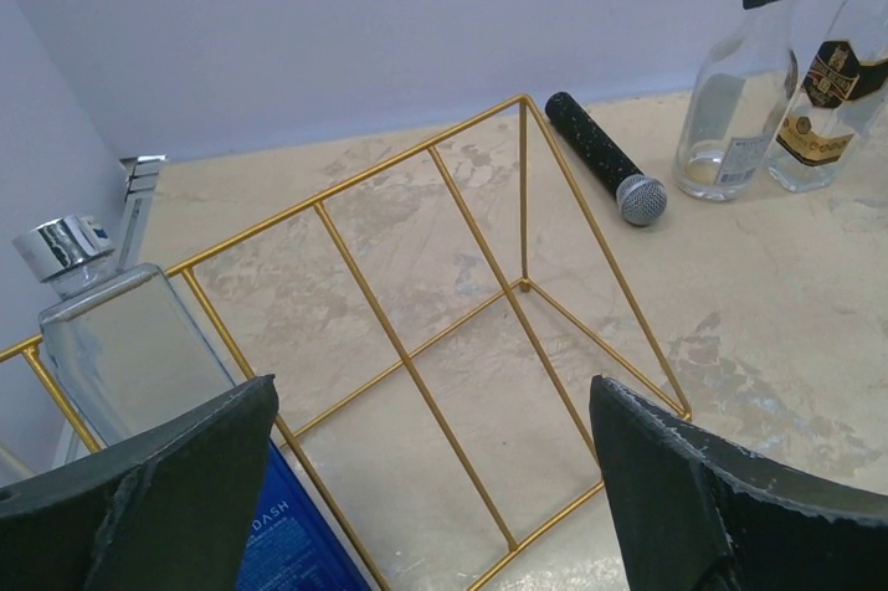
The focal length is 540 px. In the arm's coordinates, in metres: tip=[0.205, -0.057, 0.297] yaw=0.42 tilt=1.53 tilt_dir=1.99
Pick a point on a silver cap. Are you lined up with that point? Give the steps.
Silver cap: pixel (67, 242)
Going straight down, the gripper lands: below the image
Gap right in the image ≈ -0.169 m
Gap up in the image ≈ 0.094 m
Image right, in the arm's axes = (cos(yaw), sin(yaw)) = (cos(0.42), sin(0.42)) = (0.913, 0.408)
Image up, in the arm's axes = (-sin(yaw), cos(yaw)) = (-0.408, 0.913)
Move = gap right × image right + gap up × image up = -0.169 × (0.913, 0.408) + 0.094 × (-0.408, 0.913) = (-0.193, 0.017) m
Goal = tip + move = (0.205, -0.057) + (-0.193, 0.017) = (0.012, -0.040) m
Distance to move = √((-0.193)² + 0.017²) = 0.194 m
Lined up (within 0.02 m)? 0.194 ≥ 0.02, so no
